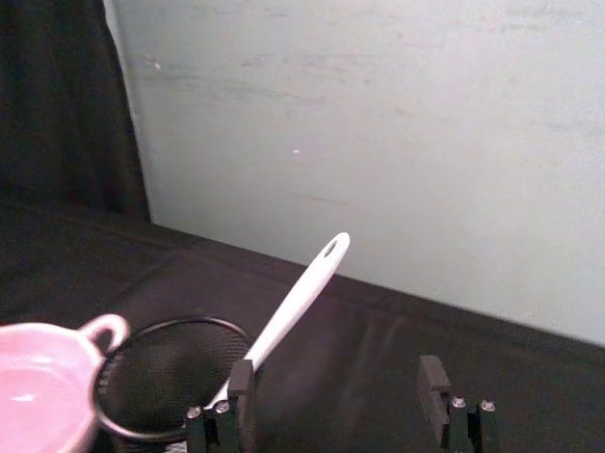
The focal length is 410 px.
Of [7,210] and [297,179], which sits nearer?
[7,210]

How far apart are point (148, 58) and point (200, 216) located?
362 millimetres

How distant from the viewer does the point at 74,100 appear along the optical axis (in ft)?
2.812

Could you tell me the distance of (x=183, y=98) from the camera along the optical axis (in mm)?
855

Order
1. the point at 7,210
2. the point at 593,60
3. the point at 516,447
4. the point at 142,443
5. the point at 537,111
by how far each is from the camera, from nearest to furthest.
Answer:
the point at 142,443, the point at 516,447, the point at 593,60, the point at 537,111, the point at 7,210

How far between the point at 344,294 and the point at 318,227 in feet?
1.307

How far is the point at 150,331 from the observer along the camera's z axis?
252 millimetres

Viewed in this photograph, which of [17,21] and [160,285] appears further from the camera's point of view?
[17,21]

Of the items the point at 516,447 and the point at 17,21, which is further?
the point at 17,21

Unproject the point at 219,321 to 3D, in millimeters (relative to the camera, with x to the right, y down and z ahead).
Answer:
(-52, 60, 259)

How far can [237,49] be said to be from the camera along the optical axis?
753 mm

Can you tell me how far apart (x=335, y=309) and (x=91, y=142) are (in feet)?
2.434

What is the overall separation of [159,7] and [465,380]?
828 mm

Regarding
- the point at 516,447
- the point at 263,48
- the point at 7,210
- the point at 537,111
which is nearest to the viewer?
the point at 516,447

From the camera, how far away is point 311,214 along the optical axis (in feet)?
2.746

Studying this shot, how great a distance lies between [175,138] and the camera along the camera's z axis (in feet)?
2.994

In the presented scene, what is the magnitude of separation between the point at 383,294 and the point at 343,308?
1.94 inches

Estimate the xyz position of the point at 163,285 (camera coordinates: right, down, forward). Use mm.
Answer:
(-158, 67, 468)

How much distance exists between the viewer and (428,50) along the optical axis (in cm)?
61.6

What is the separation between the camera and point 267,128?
797mm

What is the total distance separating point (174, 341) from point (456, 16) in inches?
22.85

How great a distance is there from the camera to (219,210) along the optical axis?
3.096ft

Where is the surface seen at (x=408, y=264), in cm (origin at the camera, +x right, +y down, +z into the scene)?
(20.4, 7.3, 79.2)
